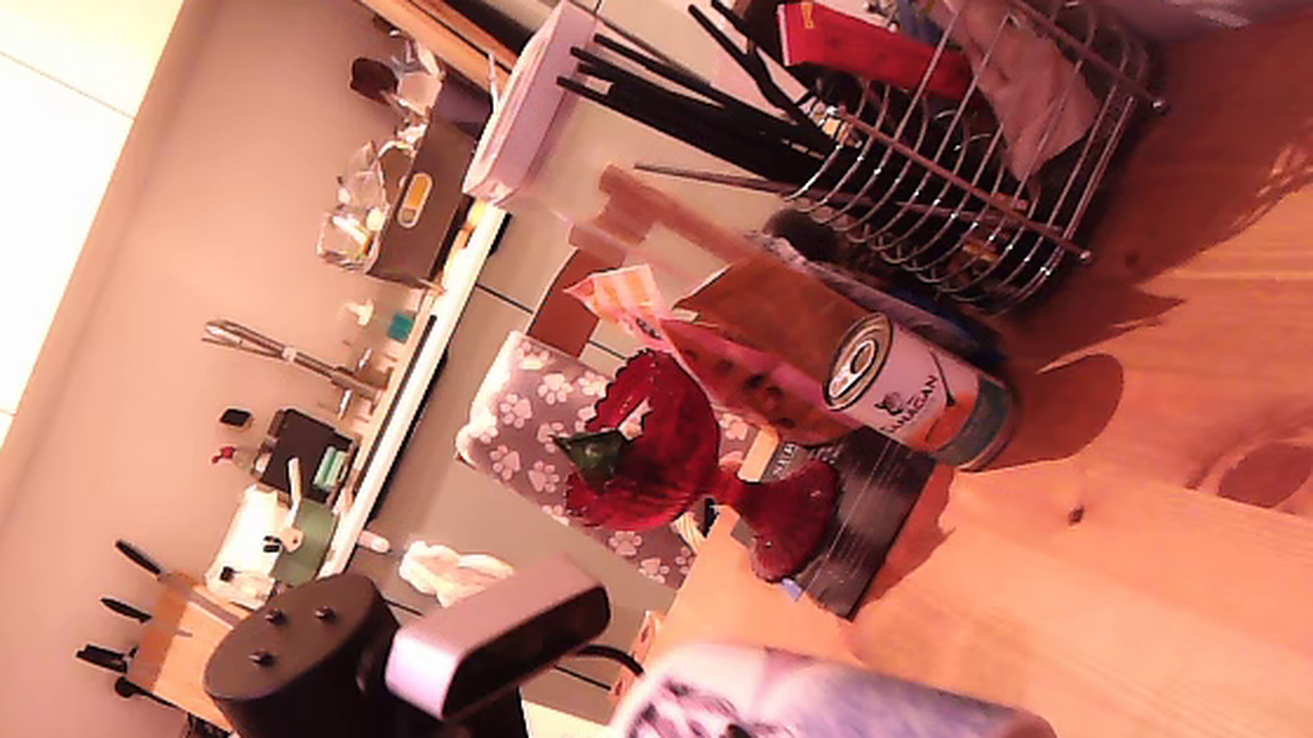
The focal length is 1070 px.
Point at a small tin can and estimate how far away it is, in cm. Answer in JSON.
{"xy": [898, 384], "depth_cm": 54.4}
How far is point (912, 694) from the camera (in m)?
0.211
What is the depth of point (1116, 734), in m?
0.428
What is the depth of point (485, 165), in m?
0.636
